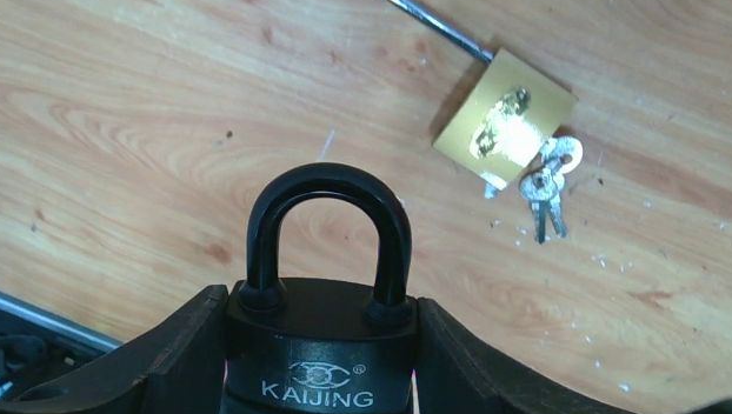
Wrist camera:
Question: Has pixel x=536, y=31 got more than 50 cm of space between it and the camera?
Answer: no

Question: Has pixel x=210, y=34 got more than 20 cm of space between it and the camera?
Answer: yes

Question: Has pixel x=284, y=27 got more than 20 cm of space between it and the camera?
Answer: yes

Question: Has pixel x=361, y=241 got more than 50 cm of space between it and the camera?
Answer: no

